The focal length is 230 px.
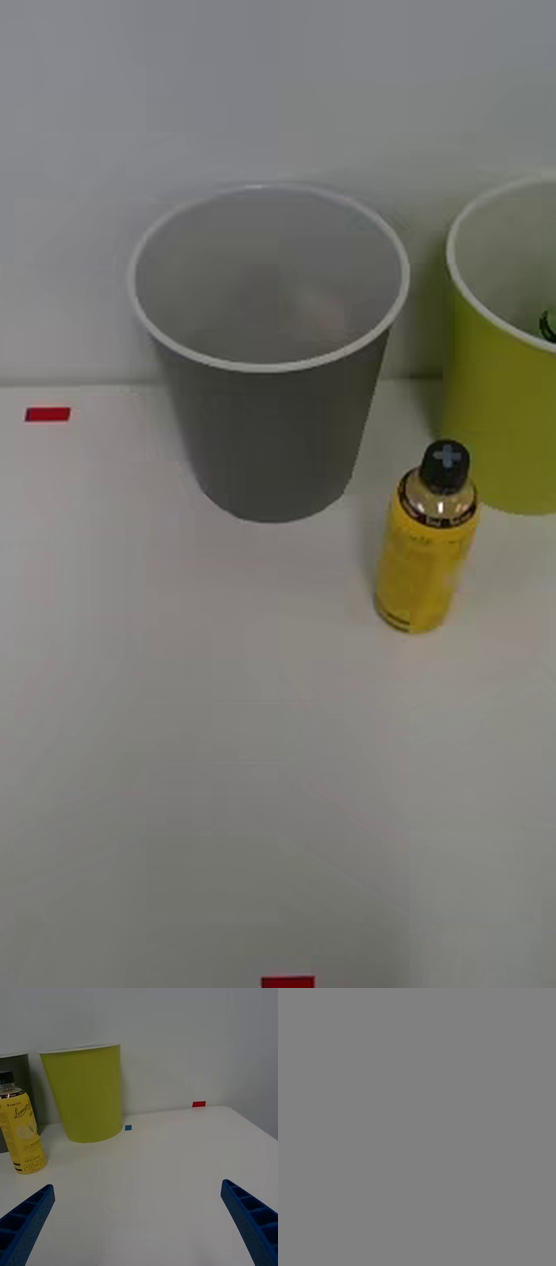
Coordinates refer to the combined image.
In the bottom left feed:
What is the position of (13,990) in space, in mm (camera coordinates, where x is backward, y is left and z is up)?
(-579, 327, 356)

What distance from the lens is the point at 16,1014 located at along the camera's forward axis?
1.978 ft

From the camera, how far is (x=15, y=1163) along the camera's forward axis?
46.0 centimetres

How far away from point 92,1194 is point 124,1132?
254 millimetres

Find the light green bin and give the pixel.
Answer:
(85, 1093)

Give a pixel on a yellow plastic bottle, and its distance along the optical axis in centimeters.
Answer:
(20,1131), 43.3 centimeters

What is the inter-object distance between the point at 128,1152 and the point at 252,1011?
543 millimetres

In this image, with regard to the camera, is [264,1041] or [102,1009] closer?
[102,1009]

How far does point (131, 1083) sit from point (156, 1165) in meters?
0.340

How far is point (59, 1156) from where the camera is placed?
0.529m

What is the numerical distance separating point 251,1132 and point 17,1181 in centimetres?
54.0

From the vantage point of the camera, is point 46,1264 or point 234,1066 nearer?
point 46,1264

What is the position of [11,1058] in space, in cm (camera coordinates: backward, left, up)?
(-50.8, 28.9, 15.5)

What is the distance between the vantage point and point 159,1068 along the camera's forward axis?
27.57 inches

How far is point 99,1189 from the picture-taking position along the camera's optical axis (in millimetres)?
401

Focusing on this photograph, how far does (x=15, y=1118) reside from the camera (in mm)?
420

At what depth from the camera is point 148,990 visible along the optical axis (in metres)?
0.606

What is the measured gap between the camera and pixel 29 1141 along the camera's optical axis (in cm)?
44.7

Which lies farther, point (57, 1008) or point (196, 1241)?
point (57, 1008)
